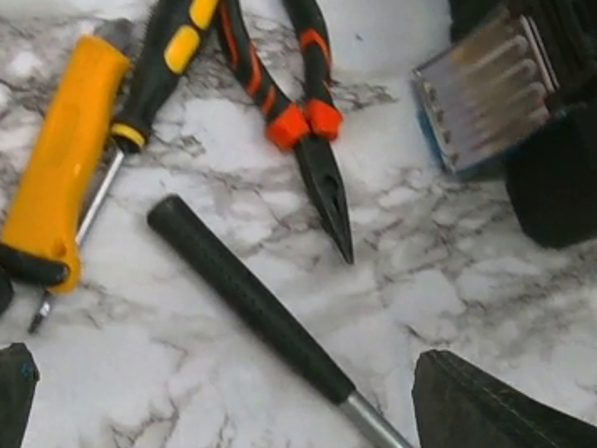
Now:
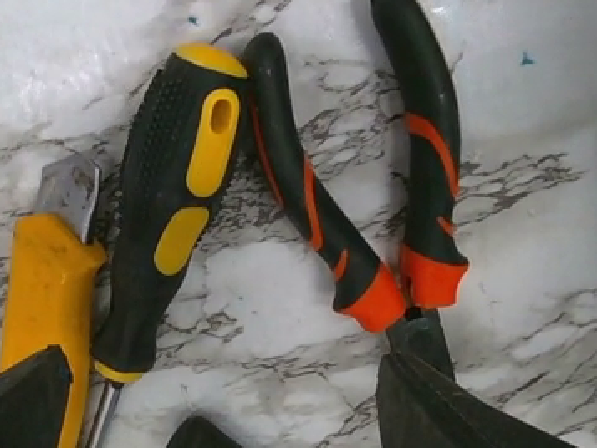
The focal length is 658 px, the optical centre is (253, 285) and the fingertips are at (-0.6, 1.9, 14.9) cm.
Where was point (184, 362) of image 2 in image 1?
[164, 165]
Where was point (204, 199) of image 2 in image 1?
[198, 28]
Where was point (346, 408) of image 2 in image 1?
[274, 220]
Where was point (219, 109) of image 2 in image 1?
out of view
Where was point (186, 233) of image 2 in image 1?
[186, 46]
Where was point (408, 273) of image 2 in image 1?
[308, 114]
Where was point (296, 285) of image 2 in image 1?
[240, 128]
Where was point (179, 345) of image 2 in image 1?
[162, 152]
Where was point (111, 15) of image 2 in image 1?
out of view
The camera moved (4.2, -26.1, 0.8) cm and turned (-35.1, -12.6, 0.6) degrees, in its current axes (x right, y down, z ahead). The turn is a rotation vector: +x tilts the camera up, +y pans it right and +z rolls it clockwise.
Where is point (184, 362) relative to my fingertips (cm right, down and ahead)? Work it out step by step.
In image 1: (164, 165)
Lens distortion: small
With the camera's turn undone = (164, 165) rotated by (35.1, 12.6, -0.6) degrees = (304, -381)
Disparity in y = -381 - 362 = -743 px
Pixels from centre = -381 - 285 = -666 px
Depth = (focal length * move down - pixels from centre * move ahead) / disparity = (658 * (-26.1) - (-666) * 0.8) / (-743) = (-17173.8 - (-532.8)) / (-743) = -16641 / (-743) = 22.4 cm
Right of the camera = (x - centre x) * depth / focal length = (184 - 253) * 22.4 / 658 = -2.3 cm
Down from the camera = (y - centre y) * depth / focal length = (362 - 285) * 22.4 / 658 = 2.6 cm
From the fingertips = (right, down, depth) - fingertips = (-2.3, 2.6, 22.4) - (-0.6, 1.9, 14.9) = (-1.7, 0.7, 7.5) cm
Between the fingers? no
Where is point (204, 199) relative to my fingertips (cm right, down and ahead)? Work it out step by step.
In image 1: (198, 28)
Lens distortion: small
With the camera's turn undone = (198, 28) rotated by (35.1, 12.6, -0.6) degrees = (354, -713)
Disparity in y = -713 - 199 = -912 px
Pixels from centre = -713 - 285 = -998 px
Depth = (focal length * move down - pixels from centre * move ahead) / disparity = (658 * (-26.1) - (-998) * 0.8) / (-912) = (-17173.8 - (-798.4)) / (-912) = -16375.4 / (-912) = 18.0 cm
Right of the camera = (x - centre x) * depth / focal length = (204 - 253) * 18.0 / 658 = -1.3 cm
Down from the camera = (y - centre y) * depth / focal length = (199 - 285) * 18.0 / 658 = -2.4 cm
From the fingertips = (right, down, depth) - fingertips = (-1.3, -2.4, 18.0) - (-0.6, 1.9, 14.9) = (-0.7, -4.3, 3.1) cm
Between the fingers? no
